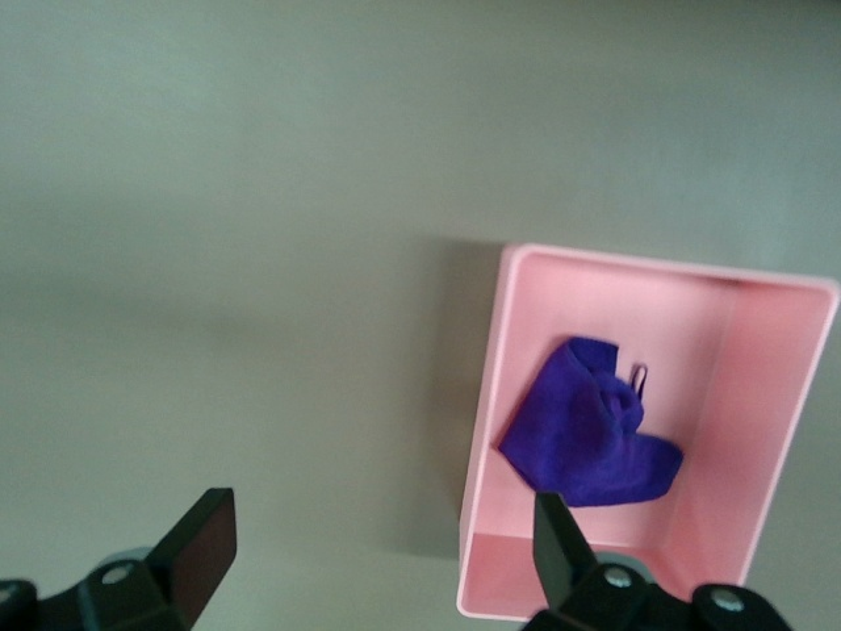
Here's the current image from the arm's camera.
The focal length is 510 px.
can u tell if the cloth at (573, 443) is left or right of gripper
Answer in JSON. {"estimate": "right"}
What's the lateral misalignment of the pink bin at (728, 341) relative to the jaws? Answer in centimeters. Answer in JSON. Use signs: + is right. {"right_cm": 29.9}
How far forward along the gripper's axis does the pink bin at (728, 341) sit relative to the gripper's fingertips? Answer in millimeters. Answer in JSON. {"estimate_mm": 307}
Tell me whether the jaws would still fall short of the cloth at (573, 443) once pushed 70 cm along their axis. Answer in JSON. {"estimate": false}
